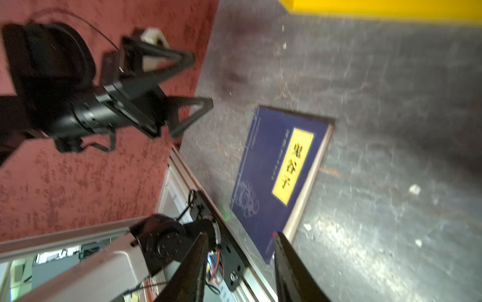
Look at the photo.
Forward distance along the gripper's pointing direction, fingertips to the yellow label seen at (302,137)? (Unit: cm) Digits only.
14.3
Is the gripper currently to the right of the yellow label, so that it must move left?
No
